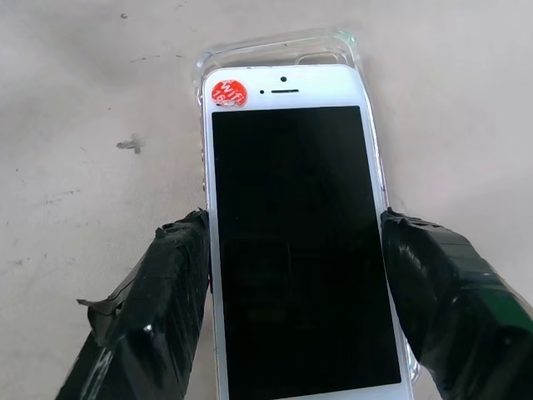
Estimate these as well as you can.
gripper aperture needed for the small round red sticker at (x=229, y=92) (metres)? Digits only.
0.011

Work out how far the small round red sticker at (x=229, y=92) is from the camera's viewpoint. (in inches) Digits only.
4.2

